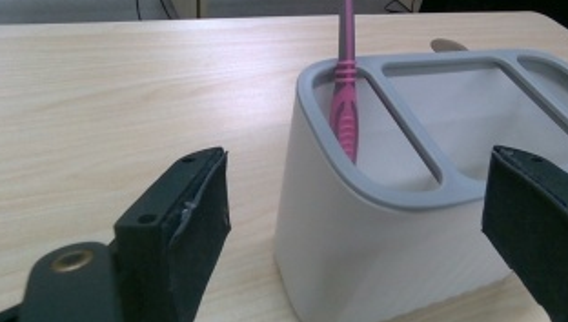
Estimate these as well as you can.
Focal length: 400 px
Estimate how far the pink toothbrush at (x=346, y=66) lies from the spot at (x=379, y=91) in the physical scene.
0.6 inches.
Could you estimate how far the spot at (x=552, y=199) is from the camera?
2.8 inches.
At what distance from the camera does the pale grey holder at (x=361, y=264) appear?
5.5 inches.
